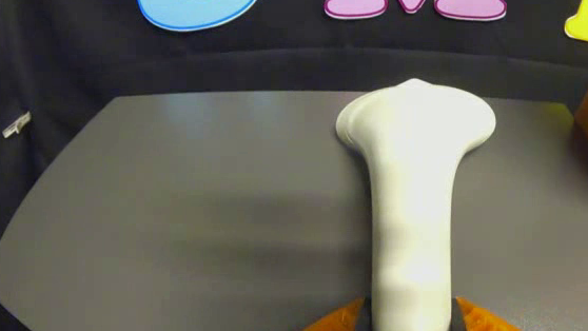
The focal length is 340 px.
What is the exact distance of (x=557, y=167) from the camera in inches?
8.08

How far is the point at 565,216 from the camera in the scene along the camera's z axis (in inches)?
6.73

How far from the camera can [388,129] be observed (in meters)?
0.216

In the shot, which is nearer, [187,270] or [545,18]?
[187,270]

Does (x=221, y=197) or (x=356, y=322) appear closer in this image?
(x=356, y=322)

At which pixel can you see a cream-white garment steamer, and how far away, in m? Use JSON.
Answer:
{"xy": [412, 211], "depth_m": 0.163}

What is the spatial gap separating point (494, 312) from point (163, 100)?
0.384 m

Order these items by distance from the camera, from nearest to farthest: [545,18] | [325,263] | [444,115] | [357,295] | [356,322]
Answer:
[356,322], [357,295], [325,263], [444,115], [545,18]

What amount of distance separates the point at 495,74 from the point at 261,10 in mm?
501

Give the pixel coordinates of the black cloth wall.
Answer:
(47, 53)

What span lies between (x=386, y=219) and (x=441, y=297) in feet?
0.176

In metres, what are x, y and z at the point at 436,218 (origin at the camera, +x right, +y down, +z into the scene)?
(0.070, 0.031, 0.160)

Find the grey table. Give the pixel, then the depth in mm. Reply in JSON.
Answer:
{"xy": [174, 221], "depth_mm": 231}

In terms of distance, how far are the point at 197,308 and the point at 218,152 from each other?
147 millimetres

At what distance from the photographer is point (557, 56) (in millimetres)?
551

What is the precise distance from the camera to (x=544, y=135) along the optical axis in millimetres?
236

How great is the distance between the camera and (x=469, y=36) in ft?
1.852

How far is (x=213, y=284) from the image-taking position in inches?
7.43

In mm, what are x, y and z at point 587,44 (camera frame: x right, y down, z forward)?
(621, -323, 513)

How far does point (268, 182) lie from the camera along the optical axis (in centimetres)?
24.7
